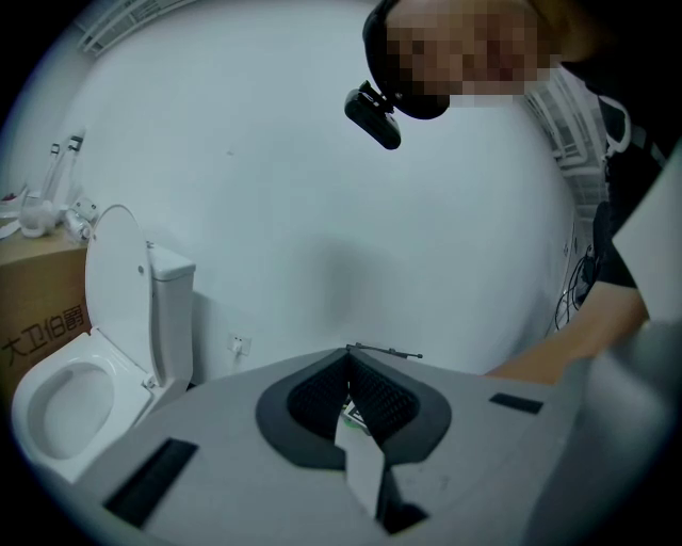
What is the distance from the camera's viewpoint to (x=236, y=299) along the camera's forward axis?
468 millimetres

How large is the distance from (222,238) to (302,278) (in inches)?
11.26

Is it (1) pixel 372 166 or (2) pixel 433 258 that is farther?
(2) pixel 433 258

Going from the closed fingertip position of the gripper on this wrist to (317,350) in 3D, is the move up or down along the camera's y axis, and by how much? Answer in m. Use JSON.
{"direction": "down", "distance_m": 0.230}

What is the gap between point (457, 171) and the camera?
0.493m

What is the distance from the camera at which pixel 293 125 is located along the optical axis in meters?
0.392

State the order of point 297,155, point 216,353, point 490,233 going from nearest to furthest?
point 297,155 < point 216,353 < point 490,233

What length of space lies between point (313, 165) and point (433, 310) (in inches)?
26.17

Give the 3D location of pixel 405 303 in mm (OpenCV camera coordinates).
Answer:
(224, 114, 552)

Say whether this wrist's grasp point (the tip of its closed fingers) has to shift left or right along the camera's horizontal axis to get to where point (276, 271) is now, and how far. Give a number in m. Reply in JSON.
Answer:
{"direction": "left", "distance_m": 0.212}

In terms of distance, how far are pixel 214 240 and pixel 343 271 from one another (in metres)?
0.425

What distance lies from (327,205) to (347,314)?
0.353 m

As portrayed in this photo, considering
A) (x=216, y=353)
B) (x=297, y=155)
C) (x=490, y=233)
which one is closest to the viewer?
(x=297, y=155)

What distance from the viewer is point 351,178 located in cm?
45.0

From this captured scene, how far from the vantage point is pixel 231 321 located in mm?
478

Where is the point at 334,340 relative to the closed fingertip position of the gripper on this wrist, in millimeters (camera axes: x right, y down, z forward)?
(-41, 192, 436)

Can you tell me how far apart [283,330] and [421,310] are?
0.504 meters

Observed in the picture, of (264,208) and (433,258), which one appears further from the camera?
(433,258)

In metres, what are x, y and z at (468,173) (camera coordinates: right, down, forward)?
(0.514, -0.406, 0.501)

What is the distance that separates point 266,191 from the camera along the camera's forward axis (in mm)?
424

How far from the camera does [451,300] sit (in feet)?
1.917

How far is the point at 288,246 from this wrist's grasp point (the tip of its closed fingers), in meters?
0.413

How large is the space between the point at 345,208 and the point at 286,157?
0.244 metres

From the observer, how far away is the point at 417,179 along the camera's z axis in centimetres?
47.7

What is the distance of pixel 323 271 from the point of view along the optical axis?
1.611ft

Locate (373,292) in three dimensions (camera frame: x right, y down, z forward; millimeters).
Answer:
(100, 70, 527)
